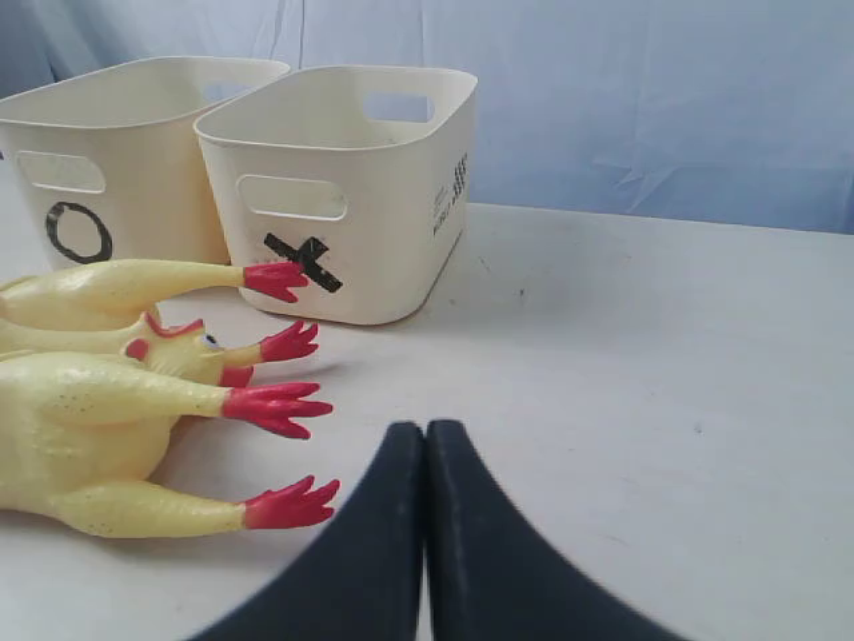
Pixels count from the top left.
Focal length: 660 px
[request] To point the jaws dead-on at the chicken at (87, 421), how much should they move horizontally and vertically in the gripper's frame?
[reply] Left: 6.0 inches, down: 3.5 inches
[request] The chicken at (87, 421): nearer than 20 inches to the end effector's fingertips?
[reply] Yes
